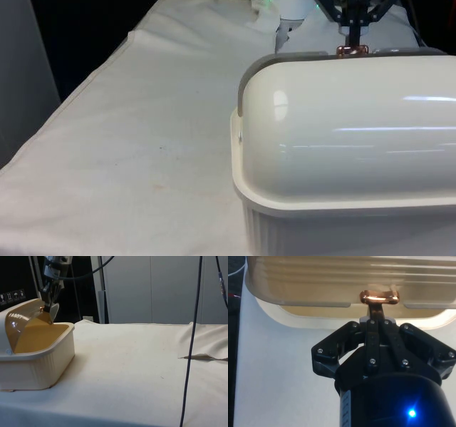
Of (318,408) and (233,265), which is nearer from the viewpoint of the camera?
(318,408)

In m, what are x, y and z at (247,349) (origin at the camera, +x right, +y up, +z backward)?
(-0.224, -0.009, -0.515)

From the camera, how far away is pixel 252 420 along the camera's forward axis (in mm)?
568

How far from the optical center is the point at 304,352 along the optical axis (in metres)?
0.519

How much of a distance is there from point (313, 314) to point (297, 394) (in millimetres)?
270

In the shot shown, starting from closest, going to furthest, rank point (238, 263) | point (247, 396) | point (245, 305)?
point (245, 305) → point (247, 396) → point (238, 263)

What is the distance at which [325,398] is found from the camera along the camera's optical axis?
1.817 ft

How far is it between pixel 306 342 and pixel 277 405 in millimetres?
184

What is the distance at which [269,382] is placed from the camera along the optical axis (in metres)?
0.538

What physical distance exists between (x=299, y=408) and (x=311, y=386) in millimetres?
70

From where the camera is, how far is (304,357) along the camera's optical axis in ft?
1.713

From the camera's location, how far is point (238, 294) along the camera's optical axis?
124.7 centimetres

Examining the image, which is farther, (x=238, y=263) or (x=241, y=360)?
(x=238, y=263)

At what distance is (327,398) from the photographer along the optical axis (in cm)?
55.4

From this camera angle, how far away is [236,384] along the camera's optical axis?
53.8 centimetres

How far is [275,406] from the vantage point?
0.557m

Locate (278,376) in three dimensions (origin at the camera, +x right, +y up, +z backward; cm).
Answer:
(-15.8, -7.8, -53.5)

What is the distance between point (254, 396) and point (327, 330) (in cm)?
25.4

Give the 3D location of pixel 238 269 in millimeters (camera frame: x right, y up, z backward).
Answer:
(-575, 416, -1206)

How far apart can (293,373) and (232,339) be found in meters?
0.768

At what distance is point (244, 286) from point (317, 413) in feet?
1.151

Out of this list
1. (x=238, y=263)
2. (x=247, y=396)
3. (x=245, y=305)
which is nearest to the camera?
(x=245, y=305)
